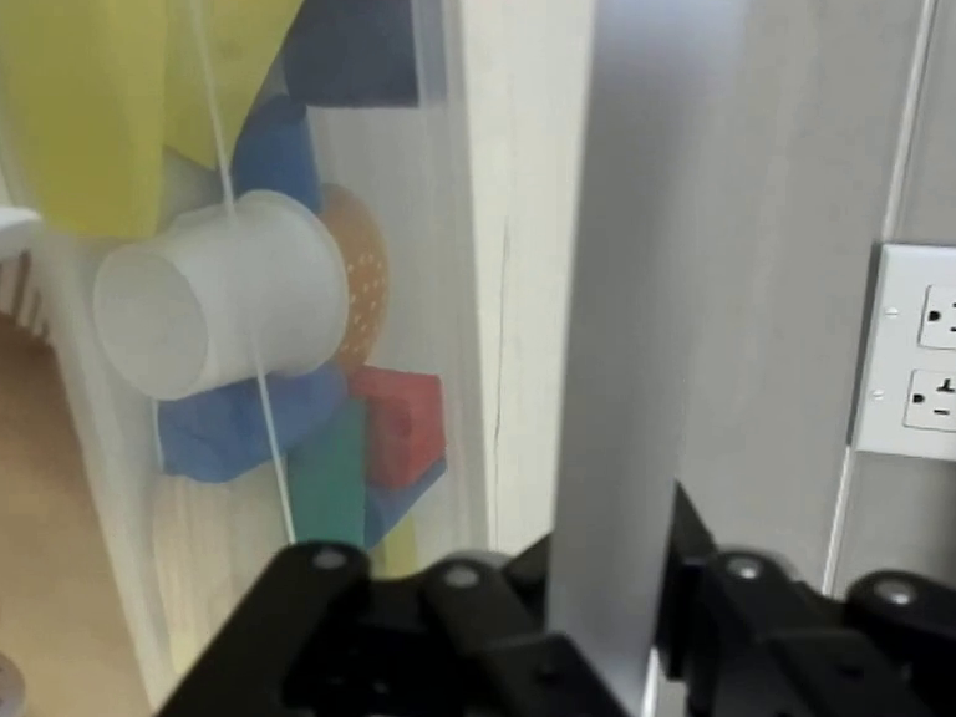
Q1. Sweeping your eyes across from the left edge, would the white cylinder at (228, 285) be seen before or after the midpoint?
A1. before

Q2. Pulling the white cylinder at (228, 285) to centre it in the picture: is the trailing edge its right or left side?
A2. left

